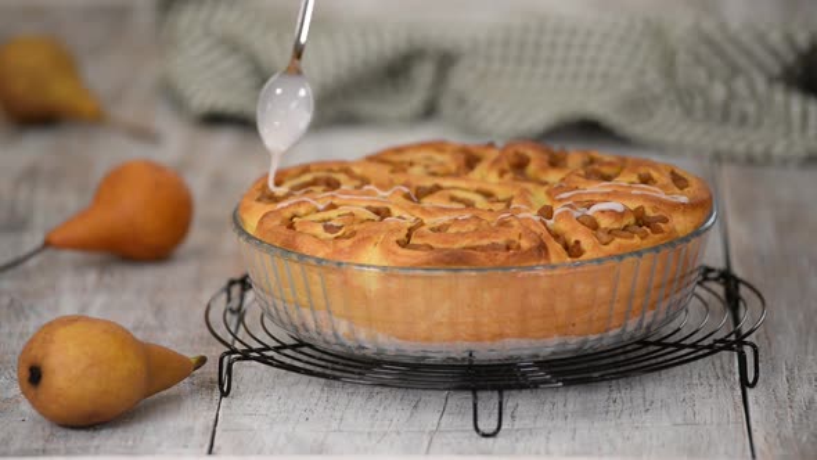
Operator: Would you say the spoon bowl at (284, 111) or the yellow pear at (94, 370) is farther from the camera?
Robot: The spoon bowl is more distant.
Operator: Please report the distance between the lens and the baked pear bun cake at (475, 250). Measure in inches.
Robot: Somewhere near 37.9 in.
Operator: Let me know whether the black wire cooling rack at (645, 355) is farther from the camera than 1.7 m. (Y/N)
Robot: N
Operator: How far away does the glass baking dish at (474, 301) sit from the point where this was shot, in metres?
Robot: About 0.952 m.
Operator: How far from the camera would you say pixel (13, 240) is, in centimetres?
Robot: That's 133.4 cm.
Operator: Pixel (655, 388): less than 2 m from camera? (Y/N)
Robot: Y
